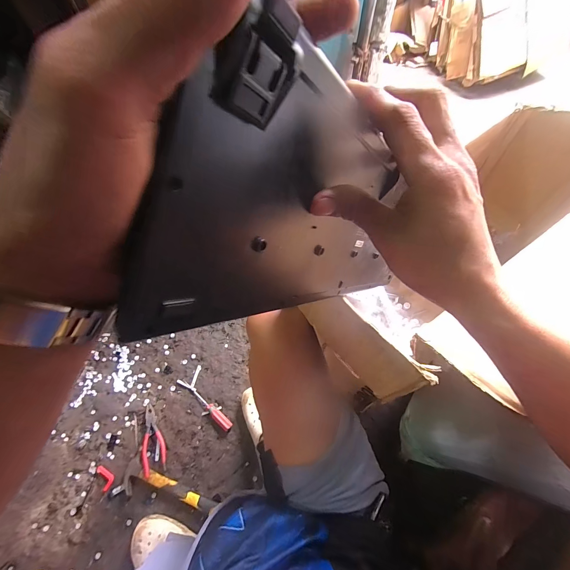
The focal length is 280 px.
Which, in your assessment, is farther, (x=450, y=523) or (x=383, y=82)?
(x=383, y=82)

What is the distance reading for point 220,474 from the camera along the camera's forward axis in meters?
0.714

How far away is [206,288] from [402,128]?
0.477ft

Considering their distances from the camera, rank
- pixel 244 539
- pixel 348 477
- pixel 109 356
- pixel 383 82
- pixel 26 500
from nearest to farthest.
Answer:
pixel 244 539 < pixel 348 477 < pixel 26 500 < pixel 109 356 < pixel 383 82

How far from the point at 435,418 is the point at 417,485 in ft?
0.590

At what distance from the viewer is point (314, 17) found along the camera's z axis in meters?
0.128

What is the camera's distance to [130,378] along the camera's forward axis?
0.827 m

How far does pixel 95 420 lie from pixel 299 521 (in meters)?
0.670

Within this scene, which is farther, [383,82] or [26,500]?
[383,82]

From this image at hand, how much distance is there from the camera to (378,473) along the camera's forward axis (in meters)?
0.440

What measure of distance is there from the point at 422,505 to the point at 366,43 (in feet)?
4.811

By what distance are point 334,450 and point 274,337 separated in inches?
7.12

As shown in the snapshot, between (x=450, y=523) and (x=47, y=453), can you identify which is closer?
(x=450, y=523)

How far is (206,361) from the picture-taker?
85.0 cm

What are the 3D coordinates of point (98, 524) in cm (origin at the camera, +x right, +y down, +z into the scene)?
(-43.2, 55.3, 65.3)

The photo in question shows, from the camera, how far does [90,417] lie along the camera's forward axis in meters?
0.772

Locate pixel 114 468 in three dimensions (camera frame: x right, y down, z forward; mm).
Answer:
(-439, 473, 726)

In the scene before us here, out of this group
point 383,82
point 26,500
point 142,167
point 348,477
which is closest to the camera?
point 142,167

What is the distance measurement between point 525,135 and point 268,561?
0.766 meters

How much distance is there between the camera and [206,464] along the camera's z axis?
718mm

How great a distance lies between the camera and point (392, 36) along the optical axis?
62.61 inches

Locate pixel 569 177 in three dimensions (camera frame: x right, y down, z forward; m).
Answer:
(0.491, -0.185, 0.487)

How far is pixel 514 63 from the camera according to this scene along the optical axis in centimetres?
143.9
